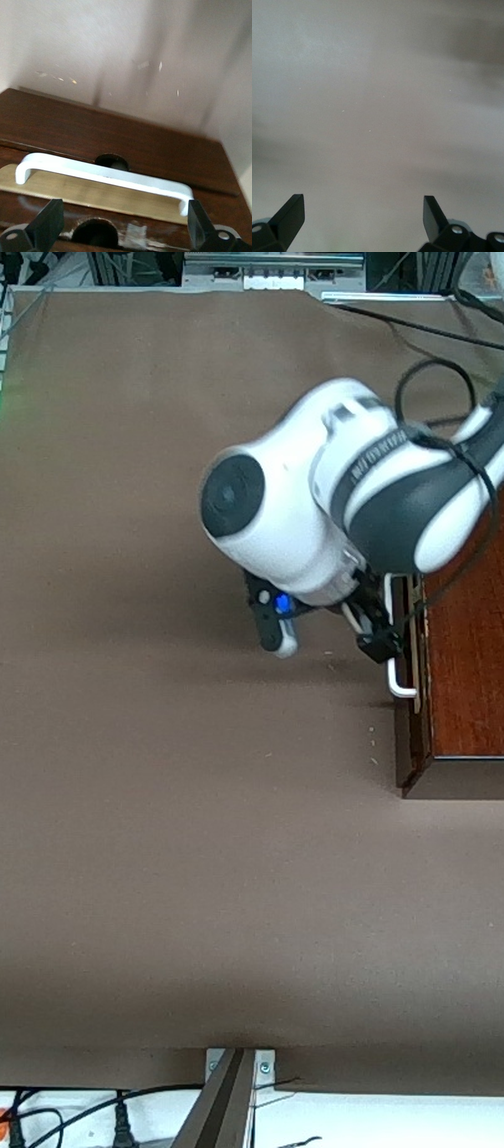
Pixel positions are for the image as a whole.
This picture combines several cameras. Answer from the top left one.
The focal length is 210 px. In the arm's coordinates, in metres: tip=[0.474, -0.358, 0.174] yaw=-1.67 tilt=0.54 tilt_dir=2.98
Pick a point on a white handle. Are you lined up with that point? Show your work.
White handle: at (105, 178)
Spot straight below the gripper: (129, 175)
Error right in the image ~ -0.021 m
Error up in the image ~ 0.000 m
Image right, in the arm's axes = (cos(yaw), sin(yaw)) = (cos(-1.67), sin(-1.67)) = (-0.099, -0.995)
Image up, in the arm's axes = (-sin(yaw), cos(yaw)) = (0.995, -0.099)
Move = error right * image right + error up * image up = -0.021 * (-0.099, -0.995) + 0.000 * (0.995, -0.099) = (0.002, 0.021) m
New position = tip + move = (0.474, -0.358) + (0.002, 0.021) = (0.476, -0.337) m
Distance to move = sqrt(0.002**2 + 0.021**2) = 0.021 m
Lined up (within 0.02 m)? 0.021 >= 0.02, so no
